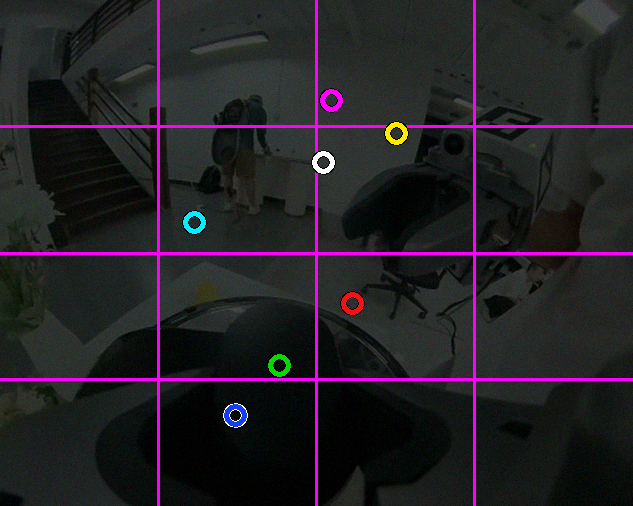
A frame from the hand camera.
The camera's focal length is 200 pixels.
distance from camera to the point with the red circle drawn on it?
1.85m
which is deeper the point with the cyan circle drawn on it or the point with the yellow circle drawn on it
the point with the yellow circle drawn on it
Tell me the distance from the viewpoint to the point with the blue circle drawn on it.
0.07m
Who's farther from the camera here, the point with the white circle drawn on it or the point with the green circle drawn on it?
the point with the white circle drawn on it
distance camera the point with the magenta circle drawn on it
2.46m
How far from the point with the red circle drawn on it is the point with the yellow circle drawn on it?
2.23m
